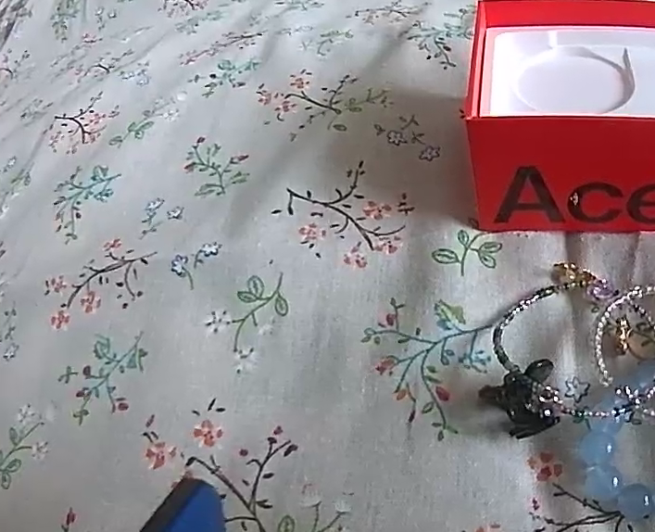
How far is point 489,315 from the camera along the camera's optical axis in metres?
0.198

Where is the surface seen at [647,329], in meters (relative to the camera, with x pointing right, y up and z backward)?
(0.112, -0.021, -0.178)

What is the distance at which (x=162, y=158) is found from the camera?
300 mm

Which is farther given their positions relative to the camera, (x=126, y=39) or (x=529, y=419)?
(x=126, y=39)

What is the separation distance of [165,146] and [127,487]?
0.186m

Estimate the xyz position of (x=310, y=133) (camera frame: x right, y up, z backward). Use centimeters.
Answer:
(-1.0, 6.5, -27.7)

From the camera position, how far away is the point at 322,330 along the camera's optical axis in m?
0.212

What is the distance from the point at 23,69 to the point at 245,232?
0.445 meters

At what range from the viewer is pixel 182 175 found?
0.289 metres

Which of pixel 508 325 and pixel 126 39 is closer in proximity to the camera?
pixel 508 325

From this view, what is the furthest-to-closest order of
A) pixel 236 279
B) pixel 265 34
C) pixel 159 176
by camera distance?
pixel 265 34
pixel 159 176
pixel 236 279

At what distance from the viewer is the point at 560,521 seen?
5.78 inches

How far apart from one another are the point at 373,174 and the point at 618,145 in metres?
0.110

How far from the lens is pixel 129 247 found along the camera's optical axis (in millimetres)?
261

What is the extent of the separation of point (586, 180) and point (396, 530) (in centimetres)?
13.7

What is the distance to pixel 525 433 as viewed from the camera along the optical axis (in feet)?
0.536

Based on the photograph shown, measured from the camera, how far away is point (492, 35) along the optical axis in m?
0.236
